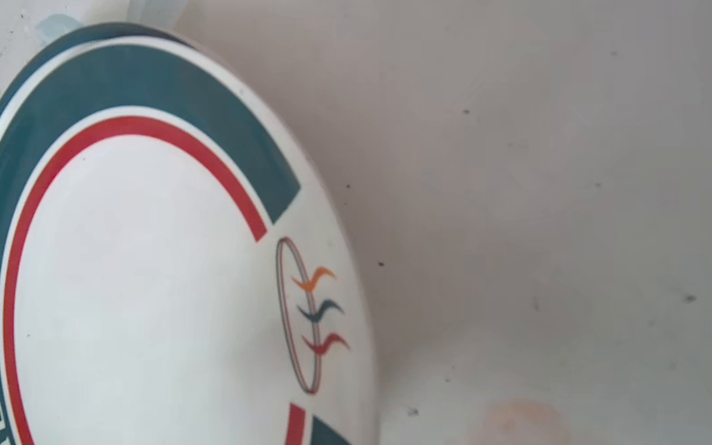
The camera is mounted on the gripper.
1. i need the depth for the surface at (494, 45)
roughly 12.5 cm
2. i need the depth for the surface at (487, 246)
roughly 12.4 cm
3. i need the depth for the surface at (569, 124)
roughly 11.9 cm
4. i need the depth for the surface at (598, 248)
roughly 11.7 cm
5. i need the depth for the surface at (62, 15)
roughly 18.4 cm
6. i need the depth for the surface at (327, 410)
roughly 10.1 cm
